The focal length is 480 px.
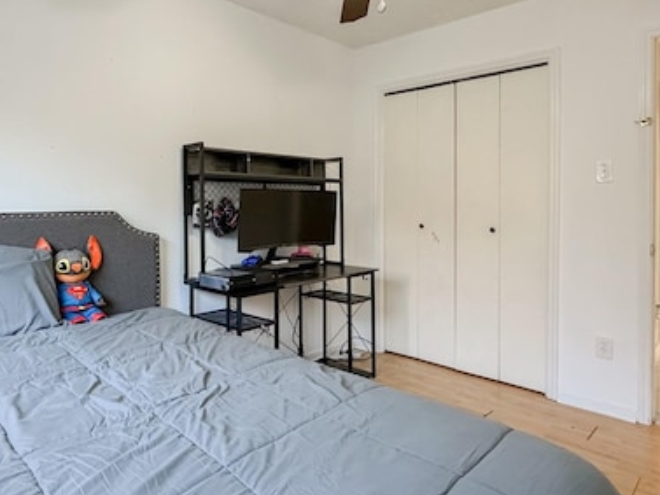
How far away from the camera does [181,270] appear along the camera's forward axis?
2.84m

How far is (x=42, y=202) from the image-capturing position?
2228 mm

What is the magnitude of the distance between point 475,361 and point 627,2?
2429mm

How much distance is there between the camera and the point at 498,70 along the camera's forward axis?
328cm

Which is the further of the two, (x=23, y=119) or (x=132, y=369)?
(x=23, y=119)

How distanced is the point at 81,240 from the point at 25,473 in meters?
1.59

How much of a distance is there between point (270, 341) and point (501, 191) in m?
1.89

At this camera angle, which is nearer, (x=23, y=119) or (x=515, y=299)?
(x=23, y=119)

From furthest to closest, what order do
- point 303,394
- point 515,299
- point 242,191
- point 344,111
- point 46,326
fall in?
point 344,111, point 515,299, point 242,191, point 46,326, point 303,394

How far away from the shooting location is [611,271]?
291 cm

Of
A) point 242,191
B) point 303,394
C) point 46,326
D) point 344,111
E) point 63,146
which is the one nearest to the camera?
point 303,394

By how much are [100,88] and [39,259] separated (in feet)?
3.18

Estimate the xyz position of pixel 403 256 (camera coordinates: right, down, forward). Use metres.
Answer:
(0.57, 0.06, 3.92)

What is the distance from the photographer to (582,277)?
9.90ft

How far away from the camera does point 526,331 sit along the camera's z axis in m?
3.34

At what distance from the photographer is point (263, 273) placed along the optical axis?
112 inches

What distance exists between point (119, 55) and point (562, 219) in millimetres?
2750

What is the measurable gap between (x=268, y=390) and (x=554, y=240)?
2350mm

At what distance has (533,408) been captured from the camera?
3.09m

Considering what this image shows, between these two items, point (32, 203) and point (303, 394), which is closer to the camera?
point (303, 394)

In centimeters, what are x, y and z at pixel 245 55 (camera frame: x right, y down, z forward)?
(-58, -130, 314)

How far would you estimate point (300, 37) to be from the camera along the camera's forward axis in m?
3.51

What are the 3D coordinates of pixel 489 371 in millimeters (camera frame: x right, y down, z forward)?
(1088, 849, 3529)
